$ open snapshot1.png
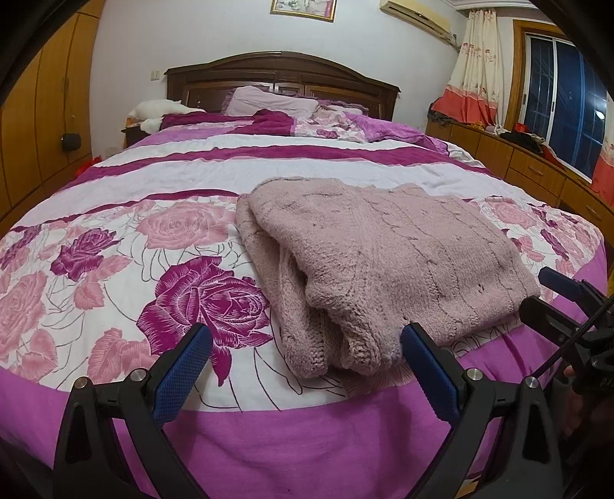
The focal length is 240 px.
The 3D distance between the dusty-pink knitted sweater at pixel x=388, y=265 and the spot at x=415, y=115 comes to 262.2 cm.
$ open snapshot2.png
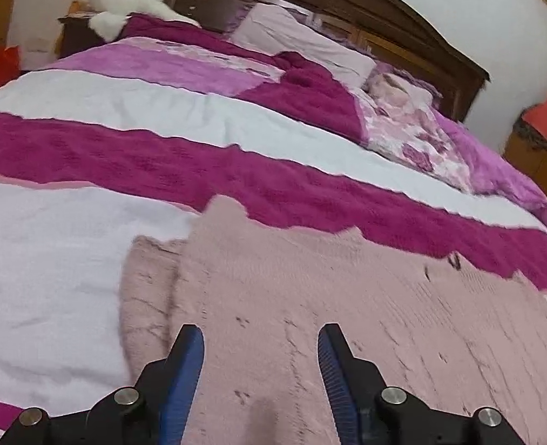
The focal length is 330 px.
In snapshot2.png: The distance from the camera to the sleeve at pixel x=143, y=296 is 18.4 cm.
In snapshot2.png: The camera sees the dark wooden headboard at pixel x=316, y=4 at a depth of 148.8 cm.
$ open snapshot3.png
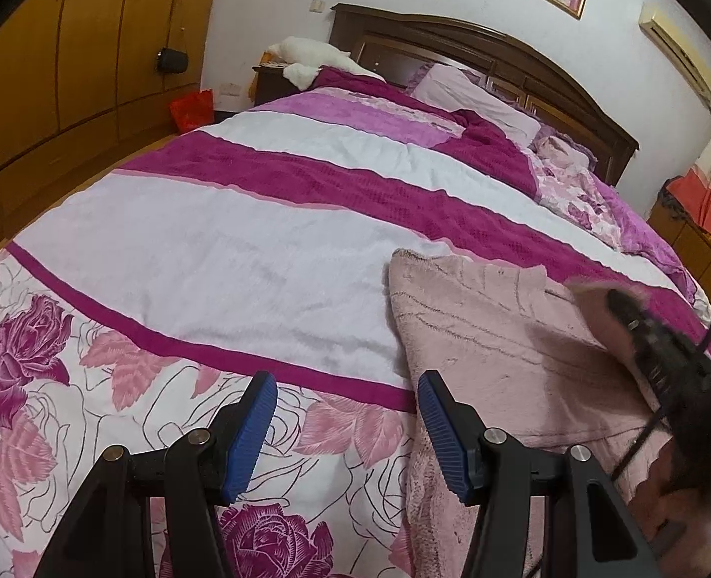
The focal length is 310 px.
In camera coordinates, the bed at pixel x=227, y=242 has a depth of 25.1 cm.
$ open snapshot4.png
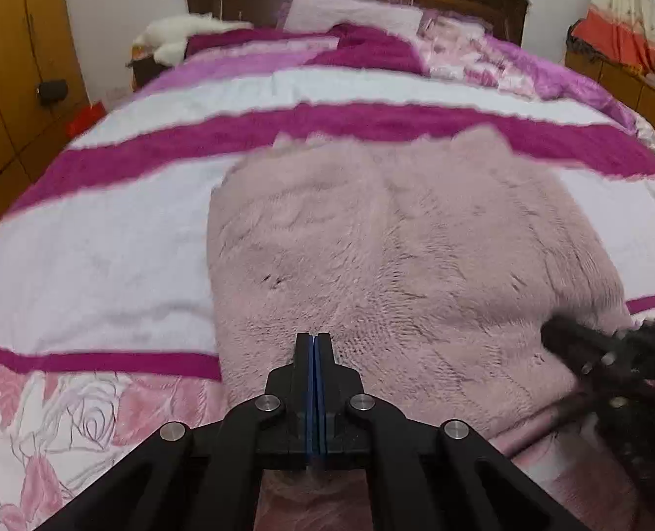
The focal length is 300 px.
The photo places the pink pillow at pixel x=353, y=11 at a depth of 110.5 cm.
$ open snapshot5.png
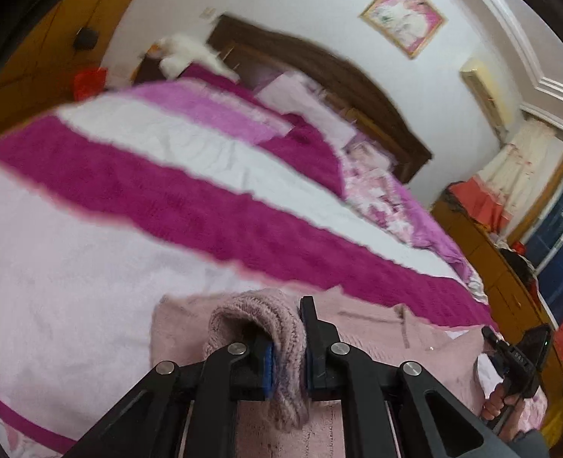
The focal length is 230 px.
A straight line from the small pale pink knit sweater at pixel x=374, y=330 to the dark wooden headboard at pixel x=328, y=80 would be 171.9 cm long.
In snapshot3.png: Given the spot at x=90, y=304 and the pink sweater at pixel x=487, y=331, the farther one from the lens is the pink sweater at pixel x=487, y=331.
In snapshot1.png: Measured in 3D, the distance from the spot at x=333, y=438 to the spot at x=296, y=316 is 6.4 cm.
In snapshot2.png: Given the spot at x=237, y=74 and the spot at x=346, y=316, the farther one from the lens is the spot at x=237, y=74.
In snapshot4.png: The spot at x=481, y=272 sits 14.4 cm from the camera.
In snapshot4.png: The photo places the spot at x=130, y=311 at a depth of 15.1 cm.
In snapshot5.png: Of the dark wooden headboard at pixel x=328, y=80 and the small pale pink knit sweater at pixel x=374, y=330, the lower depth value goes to the small pale pink knit sweater.
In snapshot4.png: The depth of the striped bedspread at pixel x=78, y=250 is 18.7 cm.
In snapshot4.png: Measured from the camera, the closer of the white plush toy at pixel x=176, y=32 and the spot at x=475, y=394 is the spot at x=475, y=394.
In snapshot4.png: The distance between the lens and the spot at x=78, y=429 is 9.8 cm.
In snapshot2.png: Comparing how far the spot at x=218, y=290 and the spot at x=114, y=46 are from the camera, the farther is the spot at x=114, y=46.
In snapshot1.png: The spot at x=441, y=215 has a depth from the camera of 19.3 cm.
